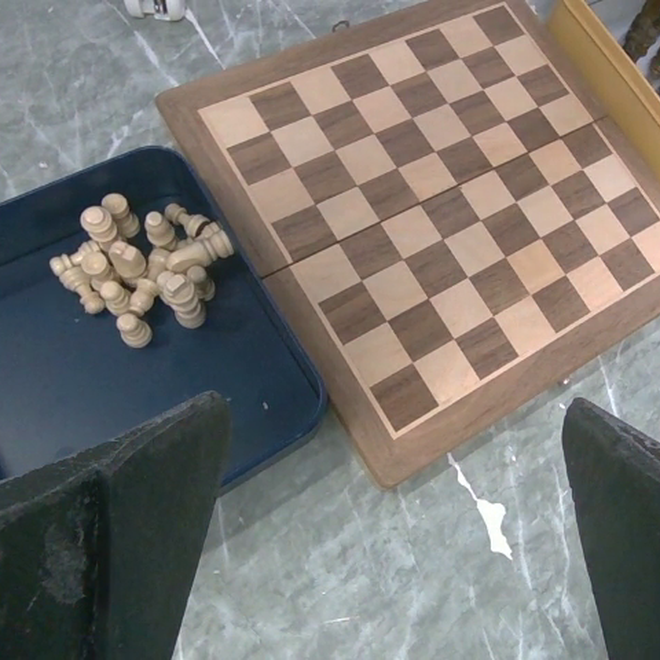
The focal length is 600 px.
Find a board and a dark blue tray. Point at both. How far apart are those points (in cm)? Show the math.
Board: at (469, 244), depth ~ 38.9 cm
Dark blue tray: at (0, 378), depth ~ 33.1 cm
Offset in the image plane ~ 28.2 cm
Depth offset = 38.9 - 33.1 = 5.8 cm
Distance = sqrt(offset in the image plane**2 + depth offset**2) = sqrt(28.2**2 + 5.8**2) = 28.8 cm
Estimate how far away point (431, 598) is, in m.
0.344
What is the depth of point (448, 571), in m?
0.350
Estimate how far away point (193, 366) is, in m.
0.353
